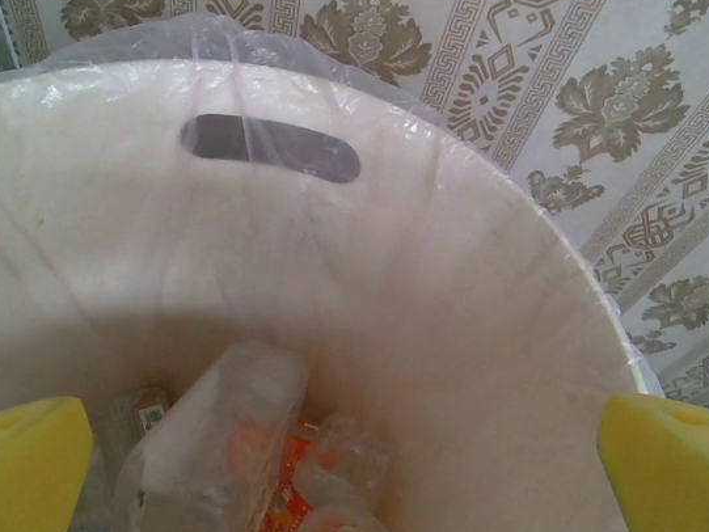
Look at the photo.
Query: Find: distance between gripper tips and the bin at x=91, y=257. (Unit: millimeters) A rough figure will do. Digits only.
Result: 216
